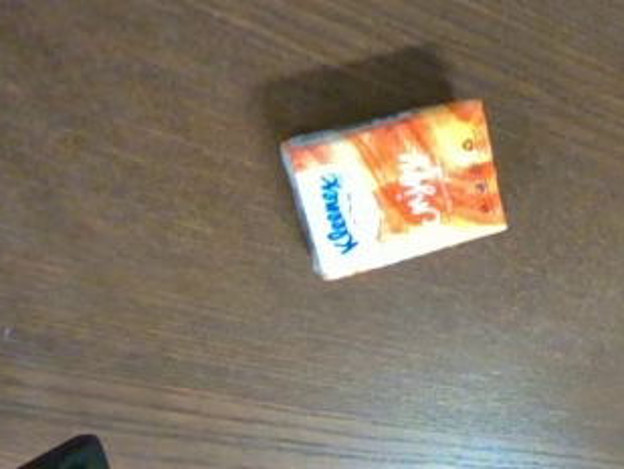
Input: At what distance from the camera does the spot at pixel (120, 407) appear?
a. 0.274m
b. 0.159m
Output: a
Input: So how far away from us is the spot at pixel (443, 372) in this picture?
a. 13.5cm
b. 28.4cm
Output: b
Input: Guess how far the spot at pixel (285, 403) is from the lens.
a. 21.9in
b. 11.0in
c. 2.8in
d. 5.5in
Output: b
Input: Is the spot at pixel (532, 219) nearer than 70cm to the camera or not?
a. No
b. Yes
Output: b
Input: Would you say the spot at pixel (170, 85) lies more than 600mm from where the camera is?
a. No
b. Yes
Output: a
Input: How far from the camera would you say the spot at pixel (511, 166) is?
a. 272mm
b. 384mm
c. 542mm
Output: a
